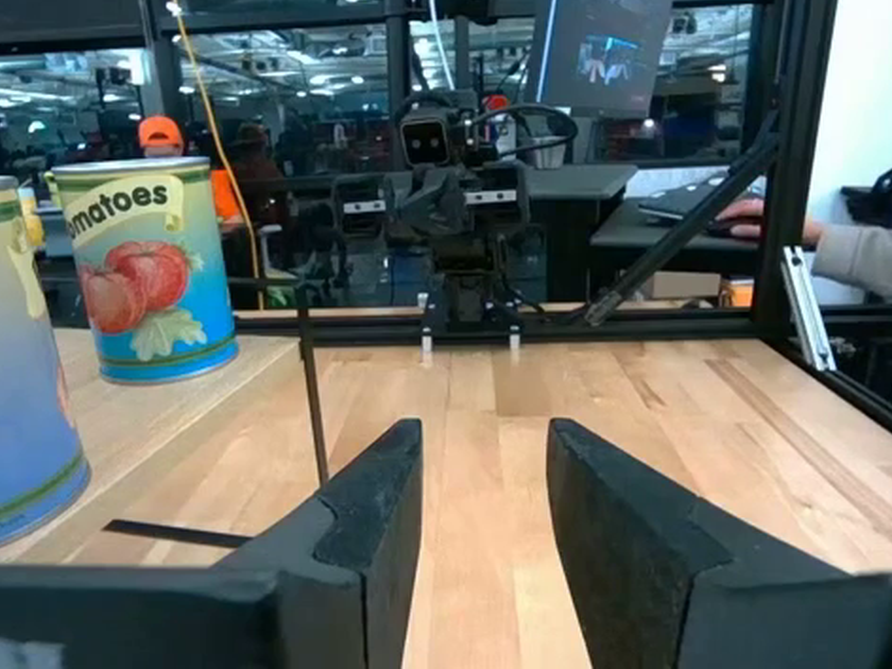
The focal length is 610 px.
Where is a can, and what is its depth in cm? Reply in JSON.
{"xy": [140, 218], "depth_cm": 26.0}
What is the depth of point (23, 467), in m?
0.174
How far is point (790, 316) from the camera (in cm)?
70.7
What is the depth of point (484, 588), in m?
0.356
